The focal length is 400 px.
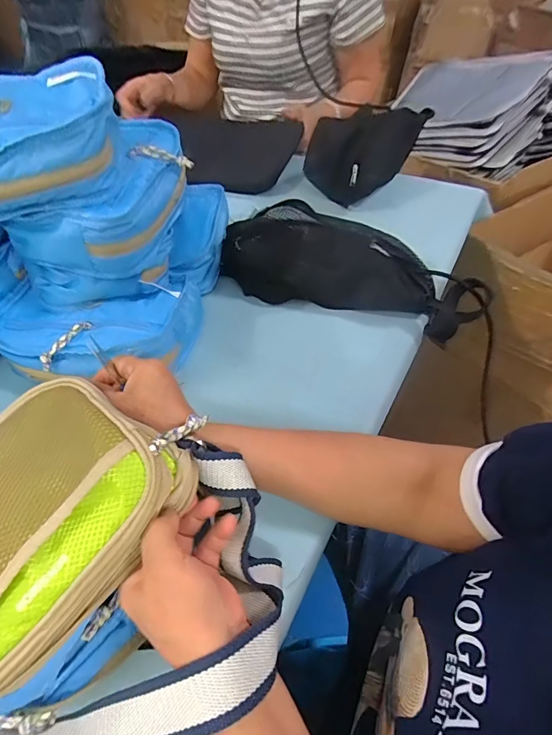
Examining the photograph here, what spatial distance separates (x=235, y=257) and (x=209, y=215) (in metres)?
0.079

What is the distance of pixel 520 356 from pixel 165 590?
29.01 inches

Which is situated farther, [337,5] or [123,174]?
[337,5]

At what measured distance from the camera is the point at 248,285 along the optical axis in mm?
559

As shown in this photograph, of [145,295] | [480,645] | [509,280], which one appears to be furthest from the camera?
[509,280]

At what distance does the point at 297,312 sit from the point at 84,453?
36.2 cm

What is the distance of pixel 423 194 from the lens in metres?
0.769

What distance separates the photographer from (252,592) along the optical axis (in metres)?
0.259

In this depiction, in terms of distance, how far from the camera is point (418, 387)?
34.42 inches

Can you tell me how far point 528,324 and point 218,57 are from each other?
0.879 m

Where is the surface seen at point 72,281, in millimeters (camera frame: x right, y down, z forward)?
(-231, -93, 437)

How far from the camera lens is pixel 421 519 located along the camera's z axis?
11.98 inches

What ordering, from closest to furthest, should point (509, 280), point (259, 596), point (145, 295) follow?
point (259, 596), point (145, 295), point (509, 280)

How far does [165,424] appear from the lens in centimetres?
29.1

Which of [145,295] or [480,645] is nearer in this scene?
[480,645]

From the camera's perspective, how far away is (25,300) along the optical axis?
0.454 meters

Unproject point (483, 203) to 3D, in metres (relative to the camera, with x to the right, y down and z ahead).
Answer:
(0.349, -0.269, 0.795)

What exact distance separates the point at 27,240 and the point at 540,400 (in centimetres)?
81.2

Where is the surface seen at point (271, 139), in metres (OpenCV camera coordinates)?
(-0.020, -0.420, 0.832)

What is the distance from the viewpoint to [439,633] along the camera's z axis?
0.237 metres

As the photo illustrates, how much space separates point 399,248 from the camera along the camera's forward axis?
0.567 m
